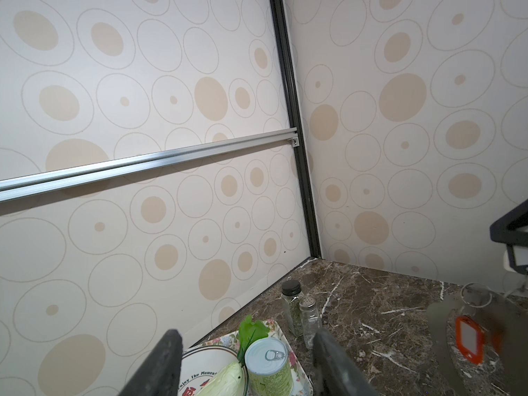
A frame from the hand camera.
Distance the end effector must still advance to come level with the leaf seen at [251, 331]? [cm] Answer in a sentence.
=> Measured along the approach axis, the fingertips are short of the leaf seen at [251, 331] by 23.5 centimeters.
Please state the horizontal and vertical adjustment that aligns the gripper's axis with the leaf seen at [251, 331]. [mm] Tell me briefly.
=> Move 17 millimeters right and 300 millimeters down.
